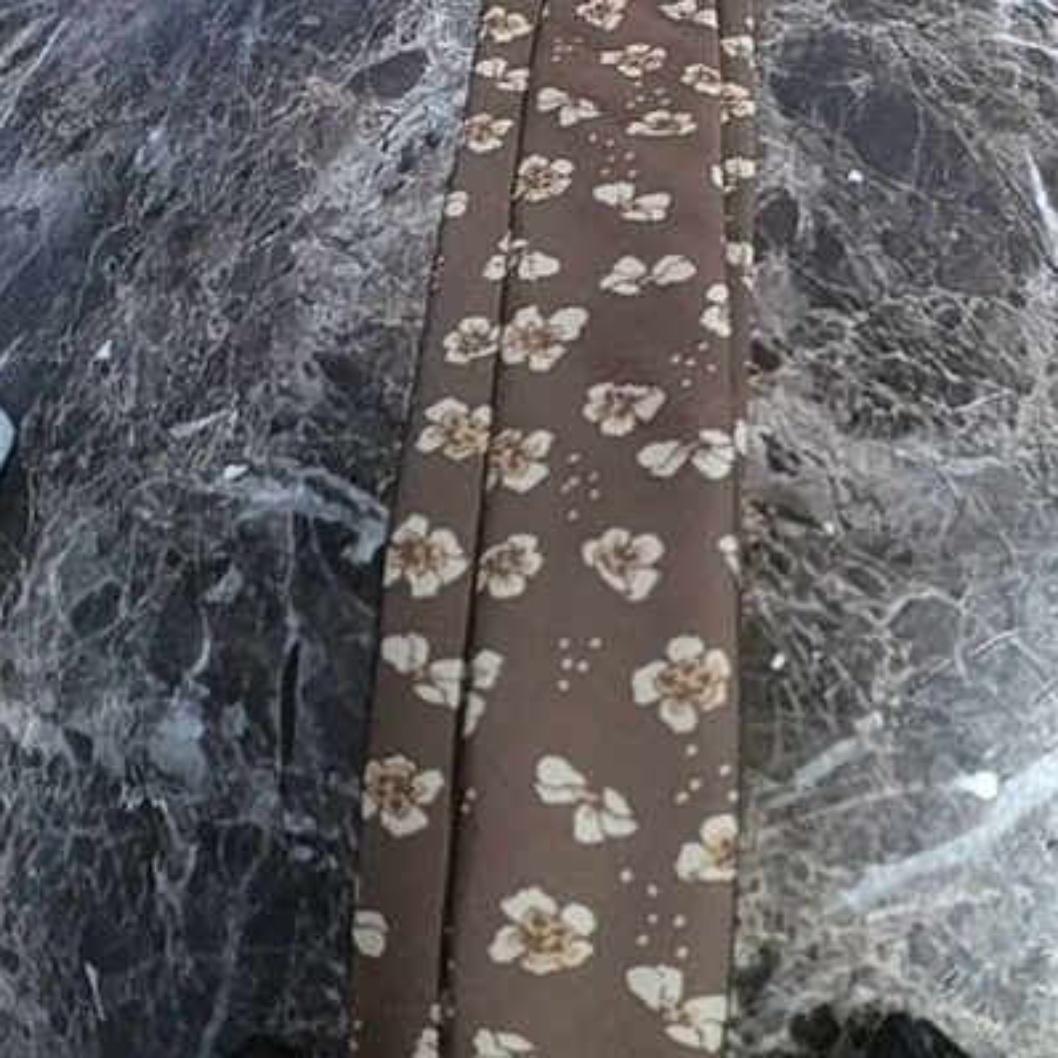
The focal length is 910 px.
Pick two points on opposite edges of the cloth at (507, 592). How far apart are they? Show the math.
True size ≈ 4.7 cm
Edge pixels: (383, 588), (736, 602)
Size in pixels = √((736 - 383)² + (602 - 588)²) = 353 px
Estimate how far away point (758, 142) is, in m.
0.14
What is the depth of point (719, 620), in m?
0.11
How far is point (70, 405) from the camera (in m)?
0.15
